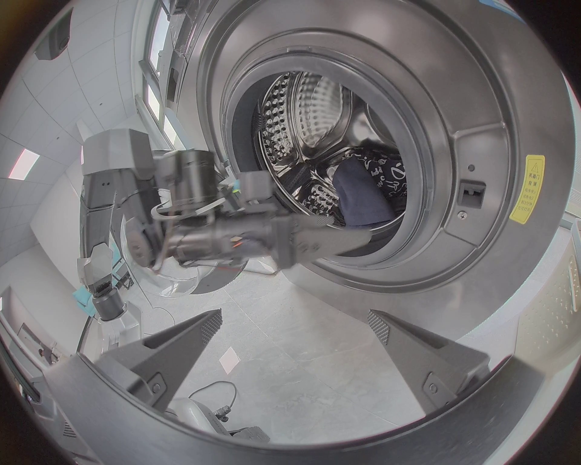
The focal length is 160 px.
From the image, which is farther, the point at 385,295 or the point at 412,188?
the point at 385,295

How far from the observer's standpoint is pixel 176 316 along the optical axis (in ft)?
2.67

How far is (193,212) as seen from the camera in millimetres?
133

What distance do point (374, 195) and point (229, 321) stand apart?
0.76 m

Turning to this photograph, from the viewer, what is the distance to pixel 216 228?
14.4 centimetres

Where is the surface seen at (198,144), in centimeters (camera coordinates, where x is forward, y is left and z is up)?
(31.5, 22.3, 21.0)

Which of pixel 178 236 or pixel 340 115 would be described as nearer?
pixel 178 236

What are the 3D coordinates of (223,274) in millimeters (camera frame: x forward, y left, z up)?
(439, 203, -128)

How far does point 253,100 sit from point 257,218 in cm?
17.6

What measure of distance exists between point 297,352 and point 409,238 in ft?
1.65

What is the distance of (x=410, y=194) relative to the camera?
11.4 centimetres

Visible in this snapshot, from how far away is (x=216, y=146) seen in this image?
0.28 metres

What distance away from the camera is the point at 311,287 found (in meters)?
0.51

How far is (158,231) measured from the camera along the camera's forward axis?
0.13 m

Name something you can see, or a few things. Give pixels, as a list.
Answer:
- open door (182, 284)

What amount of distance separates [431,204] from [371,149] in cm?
31.6

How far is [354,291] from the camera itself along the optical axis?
314 millimetres

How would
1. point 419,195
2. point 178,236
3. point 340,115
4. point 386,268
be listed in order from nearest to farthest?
point 419,195 → point 178,236 → point 386,268 → point 340,115
